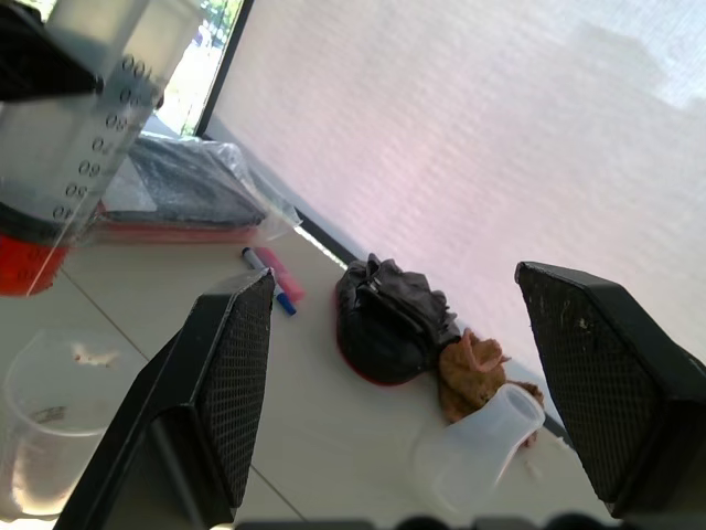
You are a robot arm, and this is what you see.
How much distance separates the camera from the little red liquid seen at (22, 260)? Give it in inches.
around 7.2 in

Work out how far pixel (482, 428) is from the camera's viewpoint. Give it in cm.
around 41.0 cm

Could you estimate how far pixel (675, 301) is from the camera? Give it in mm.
around 672 mm

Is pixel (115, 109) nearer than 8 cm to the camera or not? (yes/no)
no

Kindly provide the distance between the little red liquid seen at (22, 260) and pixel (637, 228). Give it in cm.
around 78.1 cm

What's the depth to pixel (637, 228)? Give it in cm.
around 68.2 cm

